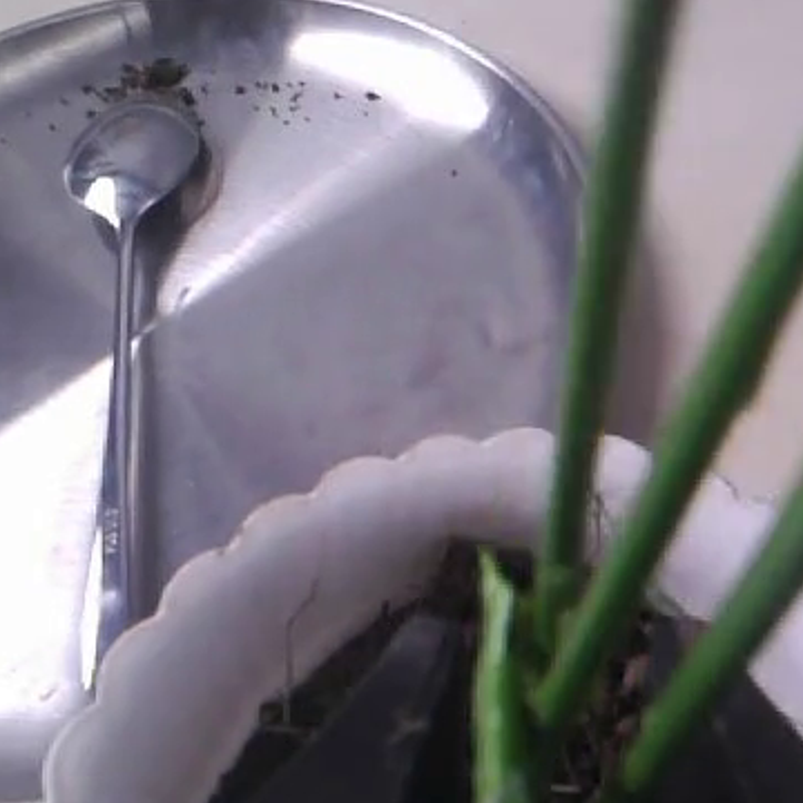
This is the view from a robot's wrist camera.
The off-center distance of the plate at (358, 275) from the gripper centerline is 4.9 centimetres left.
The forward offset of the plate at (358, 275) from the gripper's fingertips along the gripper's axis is 16.2 centimetres.
